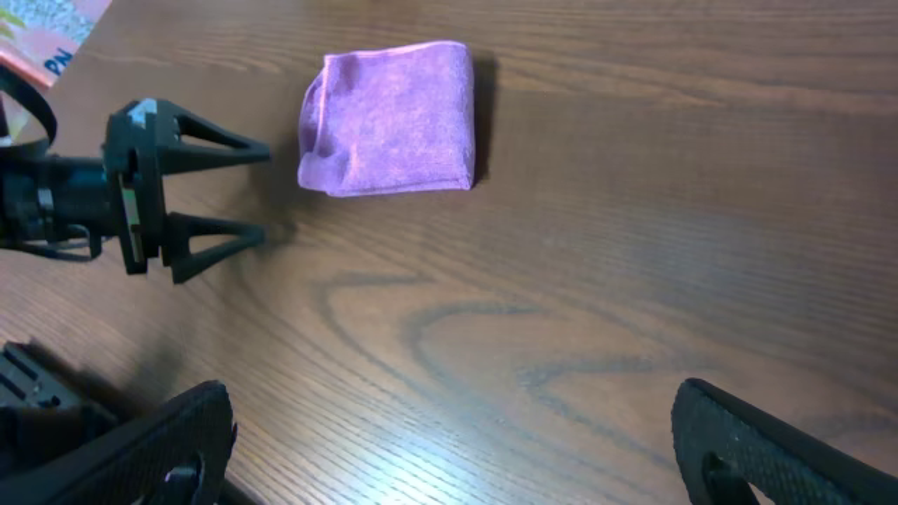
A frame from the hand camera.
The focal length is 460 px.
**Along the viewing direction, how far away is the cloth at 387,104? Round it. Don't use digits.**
Thirty-eight centimetres.

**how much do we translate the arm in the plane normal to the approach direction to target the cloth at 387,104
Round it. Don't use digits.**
Left by five centimetres, up by two centimetres.

